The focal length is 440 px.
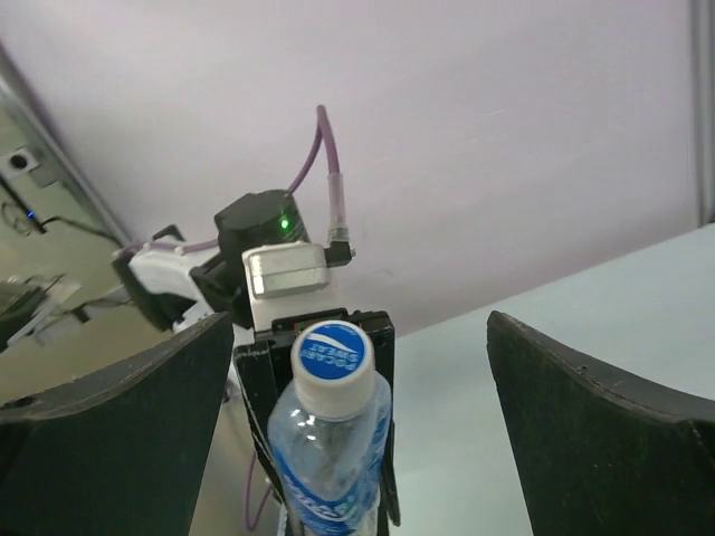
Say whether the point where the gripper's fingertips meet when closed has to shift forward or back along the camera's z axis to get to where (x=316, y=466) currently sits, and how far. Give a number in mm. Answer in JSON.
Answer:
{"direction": "forward", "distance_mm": 39}

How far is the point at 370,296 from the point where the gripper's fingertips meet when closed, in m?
0.754

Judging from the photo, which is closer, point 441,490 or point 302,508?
point 302,508

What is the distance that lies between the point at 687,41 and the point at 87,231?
1.057 metres

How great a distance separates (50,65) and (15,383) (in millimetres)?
686

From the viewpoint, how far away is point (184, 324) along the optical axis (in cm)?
59.0

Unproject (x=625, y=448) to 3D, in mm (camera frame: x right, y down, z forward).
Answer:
(43, 29, 70)

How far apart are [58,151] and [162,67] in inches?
8.99

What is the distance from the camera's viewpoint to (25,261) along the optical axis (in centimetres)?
81.2

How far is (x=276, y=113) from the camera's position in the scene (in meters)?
0.725

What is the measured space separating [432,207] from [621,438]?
76.2 cm

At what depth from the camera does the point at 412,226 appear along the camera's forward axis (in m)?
0.830

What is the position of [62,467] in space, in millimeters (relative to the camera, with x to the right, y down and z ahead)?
(-46, 30, 66)

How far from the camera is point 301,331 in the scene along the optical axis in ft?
0.922

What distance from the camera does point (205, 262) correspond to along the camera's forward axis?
17.29 inches

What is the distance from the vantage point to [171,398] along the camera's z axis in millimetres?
102

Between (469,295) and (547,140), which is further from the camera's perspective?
(469,295)

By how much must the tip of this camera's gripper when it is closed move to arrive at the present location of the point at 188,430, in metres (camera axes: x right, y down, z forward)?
(-0.043, 0.024, -0.038)

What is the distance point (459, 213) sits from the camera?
82.2cm

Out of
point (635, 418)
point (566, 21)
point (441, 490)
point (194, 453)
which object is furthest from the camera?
point (566, 21)

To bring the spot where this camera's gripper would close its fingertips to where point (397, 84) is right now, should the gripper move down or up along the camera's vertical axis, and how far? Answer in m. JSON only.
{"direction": "up", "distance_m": 0.321}

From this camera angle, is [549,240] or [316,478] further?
[549,240]

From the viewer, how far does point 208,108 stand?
717 mm

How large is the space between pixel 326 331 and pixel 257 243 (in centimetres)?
15.3

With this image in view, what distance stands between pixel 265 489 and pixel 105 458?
702 mm

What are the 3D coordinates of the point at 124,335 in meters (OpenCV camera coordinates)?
(-0.475, 0.129, 0.865)

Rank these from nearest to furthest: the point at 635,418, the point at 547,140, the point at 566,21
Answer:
the point at 635,418 → the point at 566,21 → the point at 547,140
